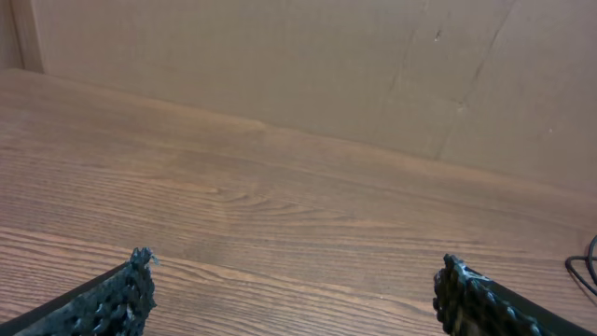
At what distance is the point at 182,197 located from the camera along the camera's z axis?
37.0 centimetres

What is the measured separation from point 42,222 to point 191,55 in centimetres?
38.4

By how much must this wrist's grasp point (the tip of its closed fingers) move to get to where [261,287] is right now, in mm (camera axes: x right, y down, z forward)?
(-35, 78, 189)

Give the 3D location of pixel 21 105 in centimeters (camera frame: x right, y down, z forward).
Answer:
(-44.2, -10.1, 47.8)

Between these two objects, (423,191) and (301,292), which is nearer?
(301,292)

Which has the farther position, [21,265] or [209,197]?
[209,197]

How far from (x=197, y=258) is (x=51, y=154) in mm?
261

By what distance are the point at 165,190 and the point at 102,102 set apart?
0.293m

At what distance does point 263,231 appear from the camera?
0.350 meters

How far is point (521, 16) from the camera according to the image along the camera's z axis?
0.511 meters

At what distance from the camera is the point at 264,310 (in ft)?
0.870

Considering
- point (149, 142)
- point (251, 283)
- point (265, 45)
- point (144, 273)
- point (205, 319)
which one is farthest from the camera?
point (265, 45)

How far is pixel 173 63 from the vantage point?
1.890 feet

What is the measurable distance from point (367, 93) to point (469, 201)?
0.870 ft

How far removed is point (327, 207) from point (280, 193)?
0.223 ft

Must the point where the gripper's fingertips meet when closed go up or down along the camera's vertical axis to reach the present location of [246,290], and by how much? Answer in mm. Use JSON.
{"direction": "down", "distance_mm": 79}

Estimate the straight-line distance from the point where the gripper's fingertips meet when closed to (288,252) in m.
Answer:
0.242

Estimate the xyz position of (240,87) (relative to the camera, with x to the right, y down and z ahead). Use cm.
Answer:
(-11.6, -15.9, 59.1)

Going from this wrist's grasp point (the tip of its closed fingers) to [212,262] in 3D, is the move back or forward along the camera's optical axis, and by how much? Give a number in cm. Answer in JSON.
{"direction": "forward", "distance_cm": 20.1}

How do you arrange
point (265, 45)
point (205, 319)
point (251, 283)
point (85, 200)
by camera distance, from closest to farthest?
1. point (205, 319)
2. point (251, 283)
3. point (85, 200)
4. point (265, 45)

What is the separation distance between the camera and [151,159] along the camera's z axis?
16.73 inches

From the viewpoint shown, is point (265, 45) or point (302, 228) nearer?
point (302, 228)

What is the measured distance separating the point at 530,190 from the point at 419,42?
1.227 feet

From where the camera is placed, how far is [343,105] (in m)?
0.600

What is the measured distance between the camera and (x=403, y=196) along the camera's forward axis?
485 mm

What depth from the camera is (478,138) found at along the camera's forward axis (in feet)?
2.034

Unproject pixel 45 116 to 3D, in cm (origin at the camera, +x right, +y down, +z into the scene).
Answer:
(-39.2, -8.1, 46.2)
